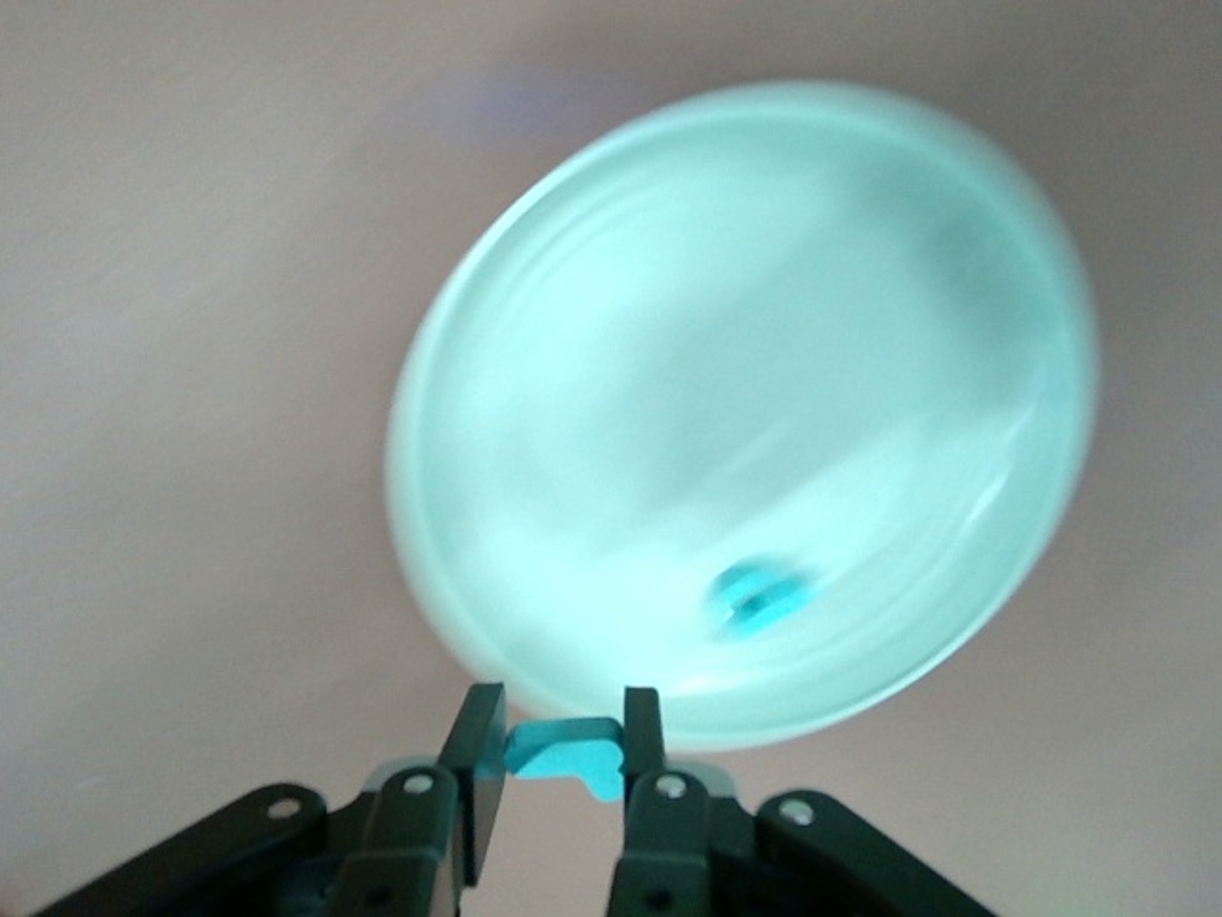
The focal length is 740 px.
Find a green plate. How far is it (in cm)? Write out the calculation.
Pixel: (632, 384)
Opposite edges: (429, 622), (1053, 218)
Apparent span = sqrt((1053 - 429)^2 + (622 - 218)^2) = 743 px
Actual span: about 23.2 cm
Depth = focal length * actual span / apparent span = 740 * 23.2 / 743 = 23.1 cm
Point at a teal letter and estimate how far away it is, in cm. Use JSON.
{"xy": [566, 747], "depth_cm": 15.0}
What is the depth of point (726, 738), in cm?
24.9
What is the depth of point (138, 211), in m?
0.190
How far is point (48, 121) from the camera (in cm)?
18.0
